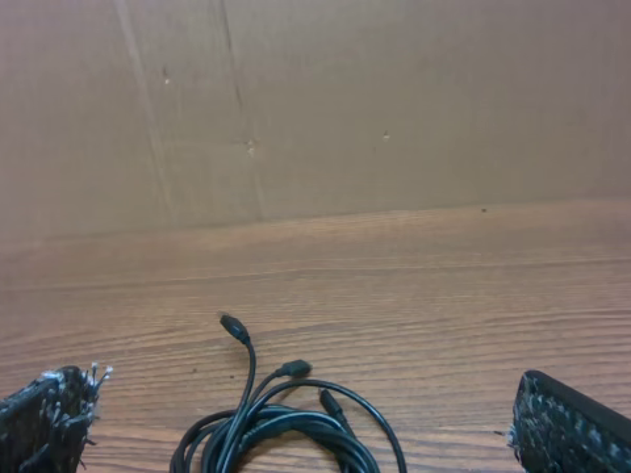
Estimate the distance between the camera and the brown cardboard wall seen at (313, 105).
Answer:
57.5 cm
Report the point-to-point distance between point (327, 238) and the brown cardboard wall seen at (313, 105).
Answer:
18.0 cm
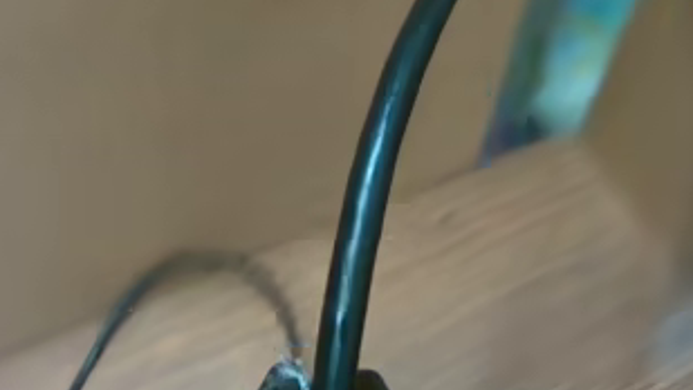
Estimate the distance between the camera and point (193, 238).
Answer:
40.5 cm
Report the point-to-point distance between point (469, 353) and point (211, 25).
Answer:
23.4 cm
